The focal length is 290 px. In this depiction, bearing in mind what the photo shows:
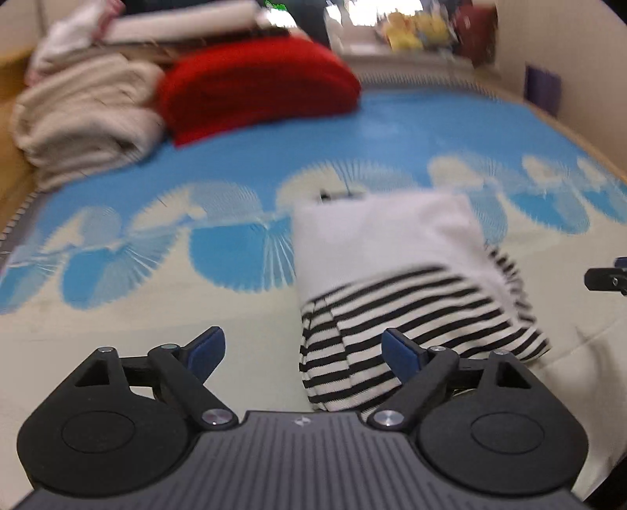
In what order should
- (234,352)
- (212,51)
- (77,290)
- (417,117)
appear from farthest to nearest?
1. (417,117)
2. (212,51)
3. (77,290)
4. (234,352)

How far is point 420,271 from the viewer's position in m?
0.253

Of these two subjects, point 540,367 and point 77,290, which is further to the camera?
point 77,290

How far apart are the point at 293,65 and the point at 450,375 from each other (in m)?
0.761

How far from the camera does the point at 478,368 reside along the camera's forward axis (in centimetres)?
8.0

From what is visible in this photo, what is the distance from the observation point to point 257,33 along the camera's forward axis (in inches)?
24.61

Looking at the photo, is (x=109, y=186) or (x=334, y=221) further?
(x=109, y=186)

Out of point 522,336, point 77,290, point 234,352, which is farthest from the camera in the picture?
point 77,290

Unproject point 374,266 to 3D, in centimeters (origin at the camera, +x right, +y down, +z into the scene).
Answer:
(6.1, 0.4, 26.3)

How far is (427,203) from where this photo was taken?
1.032 ft

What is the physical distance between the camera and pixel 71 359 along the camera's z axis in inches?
11.40

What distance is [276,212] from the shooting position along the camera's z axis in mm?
460

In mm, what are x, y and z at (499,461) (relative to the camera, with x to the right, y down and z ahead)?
(39, 40, 38)

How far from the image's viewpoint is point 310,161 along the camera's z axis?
57.4cm

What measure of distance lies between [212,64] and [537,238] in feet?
2.618

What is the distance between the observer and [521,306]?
0.260 m

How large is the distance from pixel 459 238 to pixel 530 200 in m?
0.334

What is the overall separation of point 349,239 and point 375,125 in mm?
540

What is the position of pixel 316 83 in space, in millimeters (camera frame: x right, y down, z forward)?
(25, -471, 663)

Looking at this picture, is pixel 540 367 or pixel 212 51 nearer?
pixel 540 367

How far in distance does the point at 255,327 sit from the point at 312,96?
0.652 metres

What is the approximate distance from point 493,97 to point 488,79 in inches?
9.44

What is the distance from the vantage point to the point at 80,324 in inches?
12.93
